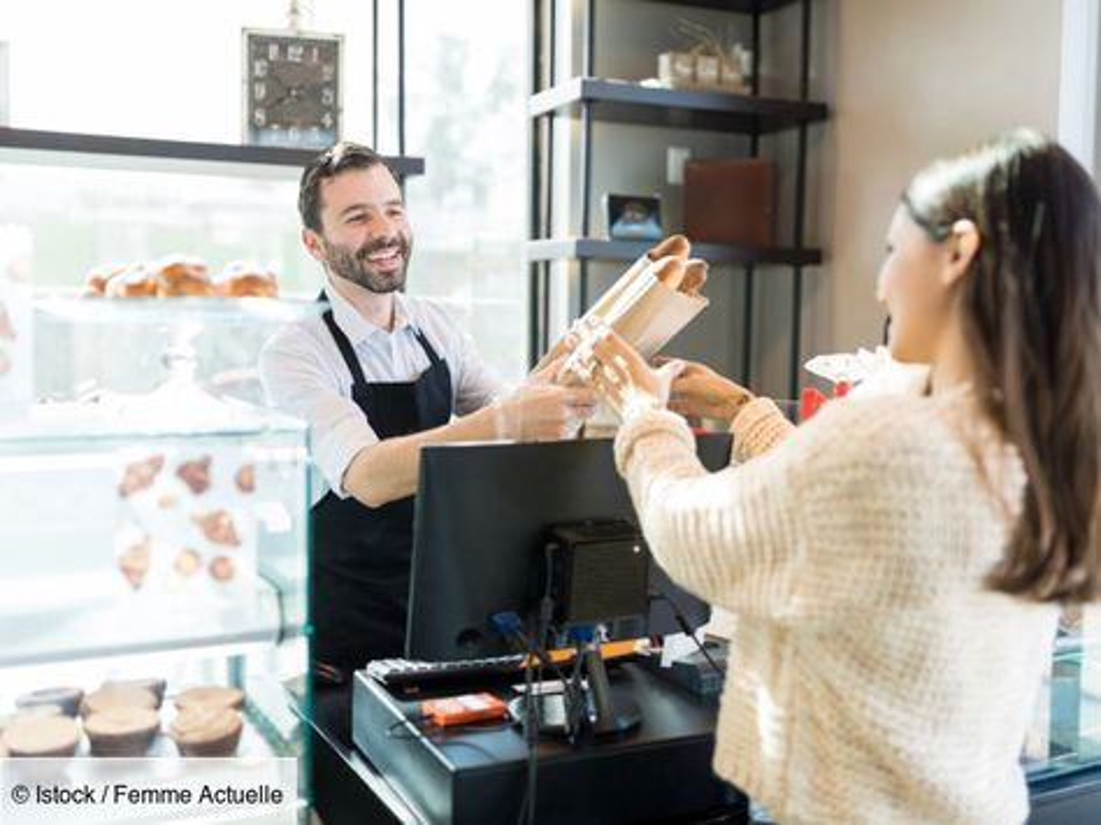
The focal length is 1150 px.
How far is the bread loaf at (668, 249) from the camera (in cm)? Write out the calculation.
Edge pixels: (645, 253), (691, 249)
True span ≈ 5.7 cm
Span in the image = √((691 − 645)² + (253 − 249)²) = 46 px
Depth = focal length × true span / span in the image = 1150 × 5.7 / 46 = 142.5 cm
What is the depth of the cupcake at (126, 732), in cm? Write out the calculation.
Edge pixels: (83, 728), (159, 728)
True span ≈ 7.1 cm
Span in the image = 159 − 83 = 76 px
Depth = focal length × true span / span in the image = 1150 × 7.1 / 76 = 107.4 cm
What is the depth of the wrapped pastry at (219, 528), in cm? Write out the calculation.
Edge pixels: (192, 521), (235, 521)
True span ≈ 4.2 cm
Span in the image = 235 − 192 = 43 px
Depth = focal length × true span / span in the image = 1150 × 4.2 / 43 = 112.3 cm
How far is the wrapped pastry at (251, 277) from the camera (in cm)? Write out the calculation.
Edge pixels: (215, 281), (278, 281)
True span ≈ 10.2 cm
Span in the image = 278 − 215 = 63 px
Depth = focal length × true span / span in the image = 1150 × 10.2 / 63 = 186.2 cm
